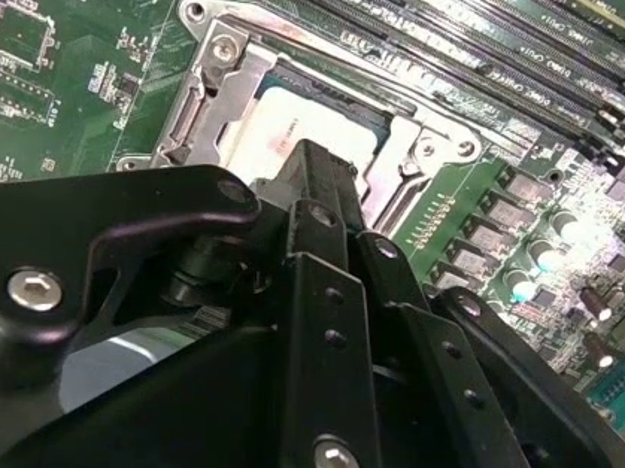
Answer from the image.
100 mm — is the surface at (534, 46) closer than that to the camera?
Nope

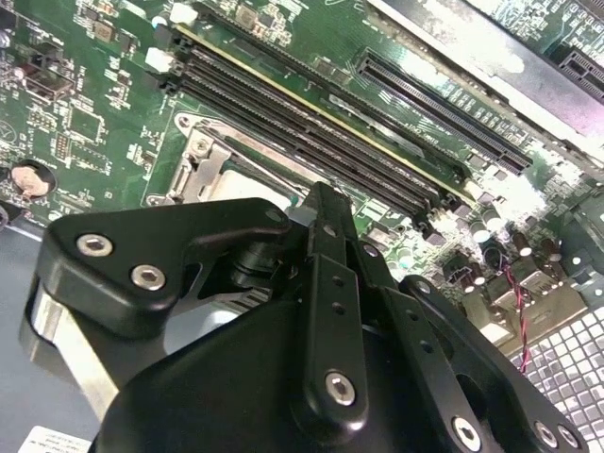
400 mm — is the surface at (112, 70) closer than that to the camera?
Yep

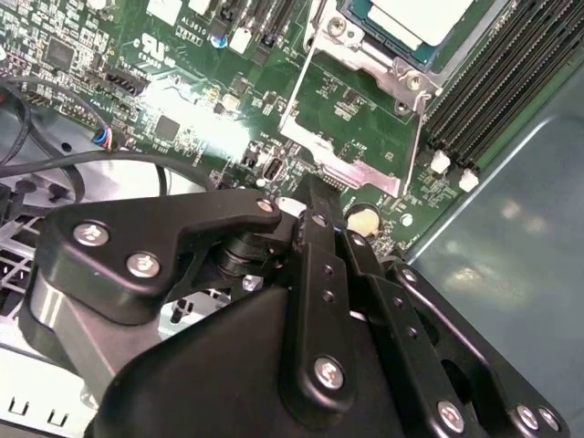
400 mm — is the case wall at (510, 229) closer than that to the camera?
Yep

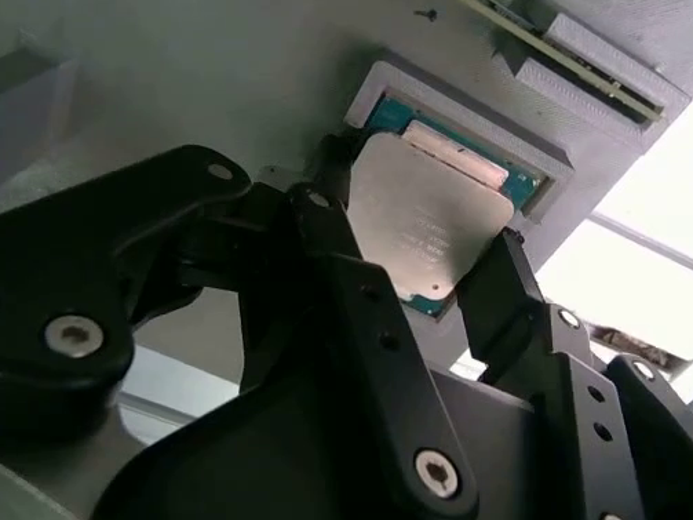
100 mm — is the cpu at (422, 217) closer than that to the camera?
Nope

